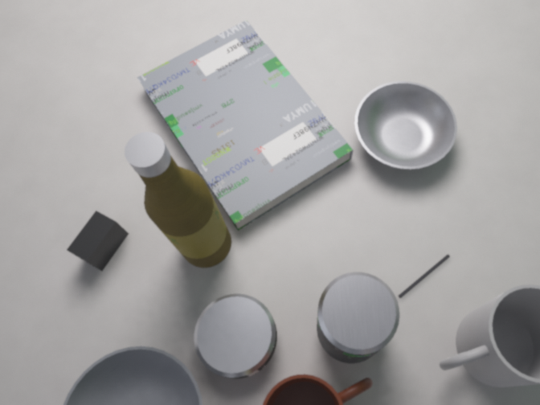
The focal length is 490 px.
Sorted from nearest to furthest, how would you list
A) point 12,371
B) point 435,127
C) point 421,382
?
point 421,382
point 12,371
point 435,127

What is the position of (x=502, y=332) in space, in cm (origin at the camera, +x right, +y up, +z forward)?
(25.3, -14.1, 51.4)

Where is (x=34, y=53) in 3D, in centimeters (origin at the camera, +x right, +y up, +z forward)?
(-33.1, 21.0, 71.4)

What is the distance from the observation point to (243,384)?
0.521 metres

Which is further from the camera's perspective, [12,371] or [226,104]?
[226,104]

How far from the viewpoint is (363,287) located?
17.30 inches

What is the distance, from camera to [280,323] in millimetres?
542

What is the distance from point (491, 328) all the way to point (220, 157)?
35.4 centimetres

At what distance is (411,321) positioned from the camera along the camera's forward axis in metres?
0.530

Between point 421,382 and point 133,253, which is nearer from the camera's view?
point 421,382

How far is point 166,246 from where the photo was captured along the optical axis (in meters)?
0.587

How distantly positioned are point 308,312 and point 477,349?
0.185m

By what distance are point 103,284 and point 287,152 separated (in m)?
0.263

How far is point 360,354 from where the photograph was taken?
422 mm

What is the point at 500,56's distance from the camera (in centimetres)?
65.5

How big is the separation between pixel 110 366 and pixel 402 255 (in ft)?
1.111

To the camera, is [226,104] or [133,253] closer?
[133,253]

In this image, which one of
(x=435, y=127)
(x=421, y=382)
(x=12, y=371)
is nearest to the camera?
(x=421, y=382)

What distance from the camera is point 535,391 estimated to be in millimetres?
492

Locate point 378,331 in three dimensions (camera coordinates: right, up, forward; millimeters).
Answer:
(95, -114, 424)

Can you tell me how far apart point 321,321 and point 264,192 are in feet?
0.628

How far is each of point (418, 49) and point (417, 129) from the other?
0.133 metres

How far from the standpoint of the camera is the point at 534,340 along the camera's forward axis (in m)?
0.501
